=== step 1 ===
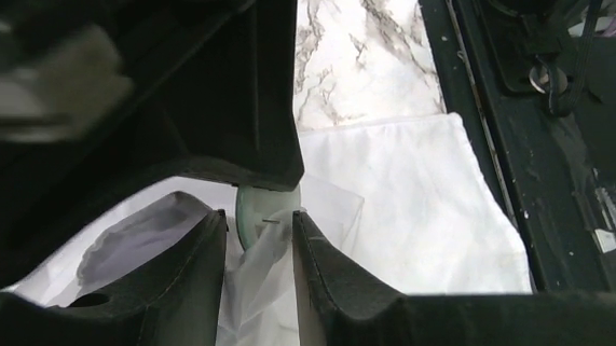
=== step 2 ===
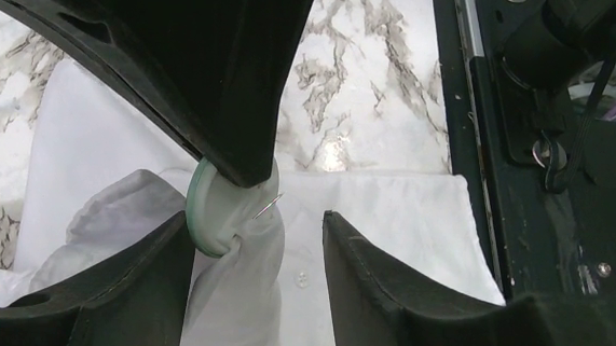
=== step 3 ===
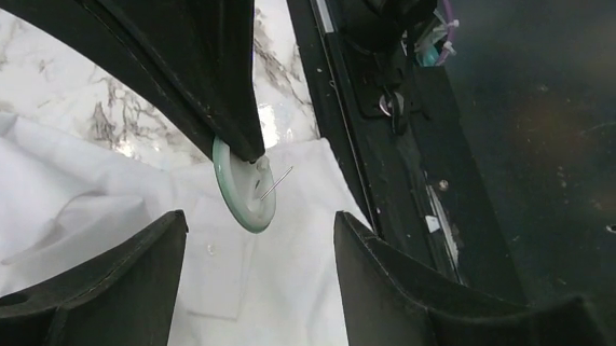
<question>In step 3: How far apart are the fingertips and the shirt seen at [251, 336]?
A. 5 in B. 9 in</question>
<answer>B.</answer>
